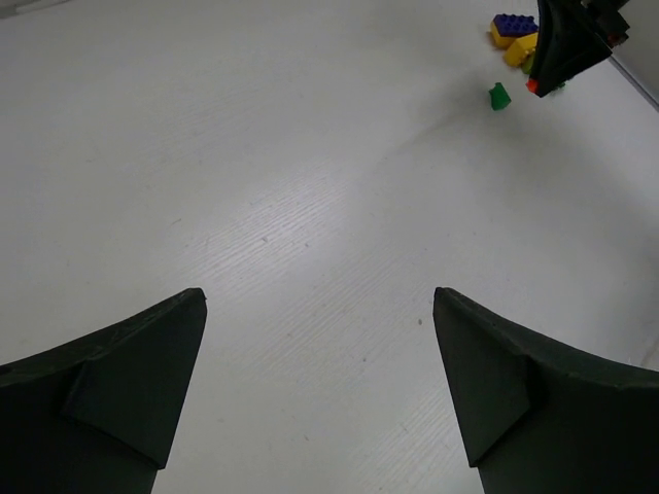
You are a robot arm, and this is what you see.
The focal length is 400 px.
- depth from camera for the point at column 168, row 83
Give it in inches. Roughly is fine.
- 17 inches.
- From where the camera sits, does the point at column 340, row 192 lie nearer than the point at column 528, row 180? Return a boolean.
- True
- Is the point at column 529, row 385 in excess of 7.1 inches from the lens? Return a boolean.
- False
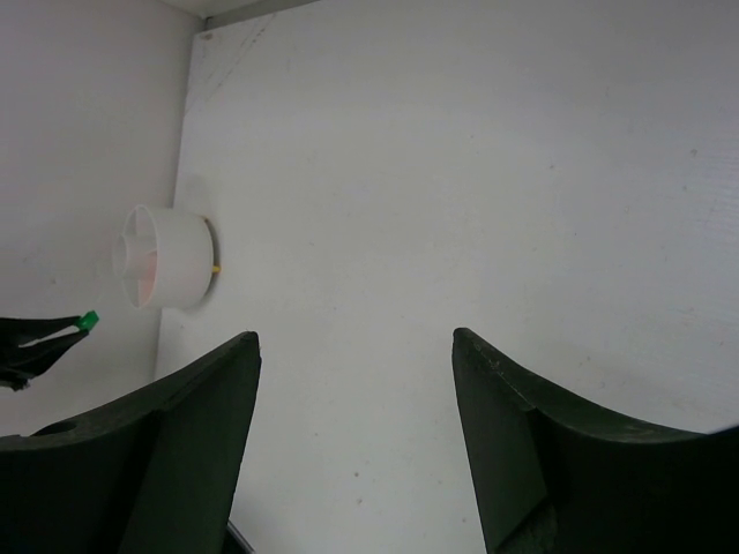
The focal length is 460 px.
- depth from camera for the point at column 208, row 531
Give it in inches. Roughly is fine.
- 4 inches.
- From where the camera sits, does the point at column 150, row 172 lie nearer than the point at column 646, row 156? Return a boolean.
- False
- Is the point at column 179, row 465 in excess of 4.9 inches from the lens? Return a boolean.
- False
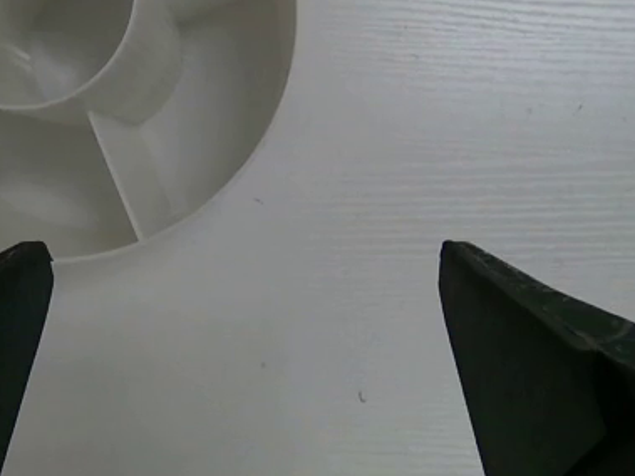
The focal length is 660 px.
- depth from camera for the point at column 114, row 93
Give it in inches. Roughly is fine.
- 7 inches.
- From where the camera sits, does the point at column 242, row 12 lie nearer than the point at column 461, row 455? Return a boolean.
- True
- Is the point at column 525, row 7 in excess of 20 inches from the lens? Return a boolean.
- False
